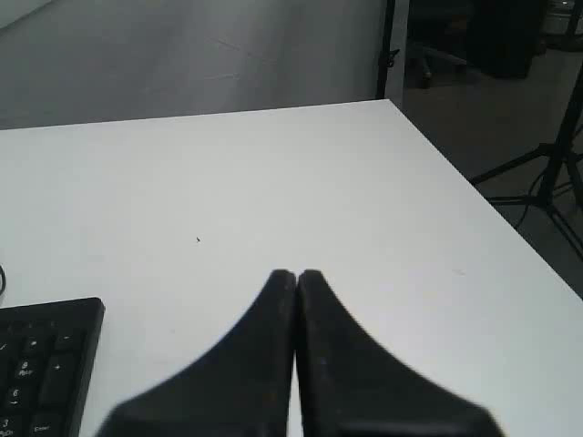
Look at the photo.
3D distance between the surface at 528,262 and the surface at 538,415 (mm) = 141
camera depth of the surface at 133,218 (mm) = 430
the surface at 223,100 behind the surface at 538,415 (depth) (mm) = 751
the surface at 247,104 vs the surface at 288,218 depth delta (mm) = 607
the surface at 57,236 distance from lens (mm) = 409
